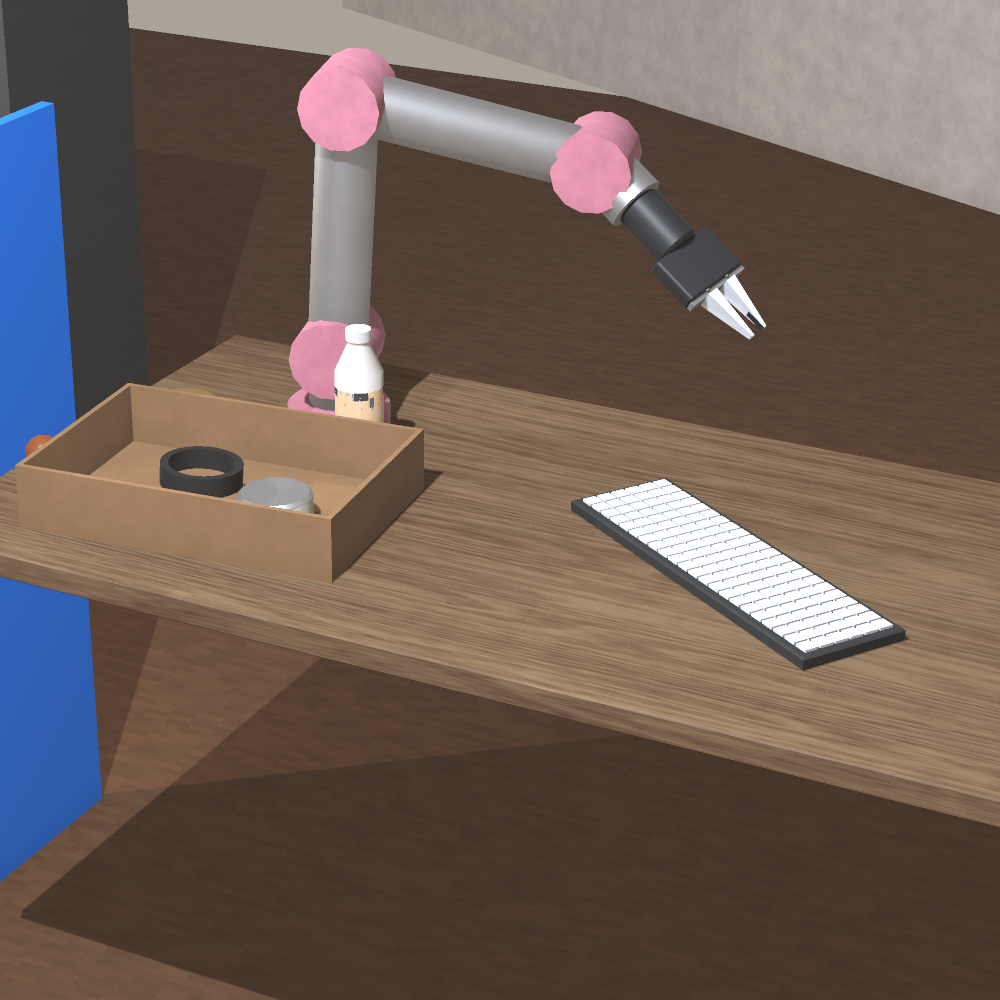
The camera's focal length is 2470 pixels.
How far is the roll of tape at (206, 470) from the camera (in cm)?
276.8
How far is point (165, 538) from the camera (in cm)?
268.9
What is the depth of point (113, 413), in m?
2.908
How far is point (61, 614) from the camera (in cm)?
356.0
